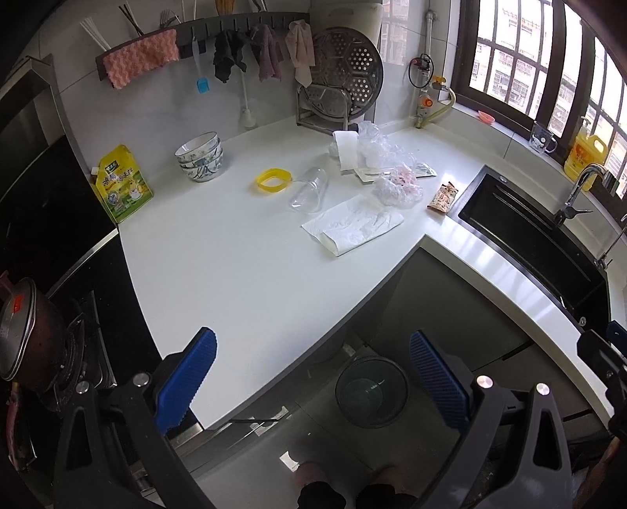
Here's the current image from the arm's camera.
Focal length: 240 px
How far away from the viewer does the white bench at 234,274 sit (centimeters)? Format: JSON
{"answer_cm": 37.3}
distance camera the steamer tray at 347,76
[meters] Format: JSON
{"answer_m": 0.521}
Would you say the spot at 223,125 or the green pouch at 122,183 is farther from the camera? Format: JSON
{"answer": "spot at 223,125"}
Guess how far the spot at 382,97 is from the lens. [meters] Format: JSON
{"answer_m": 0.589}
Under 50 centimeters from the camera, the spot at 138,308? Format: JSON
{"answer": true}
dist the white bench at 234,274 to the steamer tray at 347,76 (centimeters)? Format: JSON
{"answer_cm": 60.1}
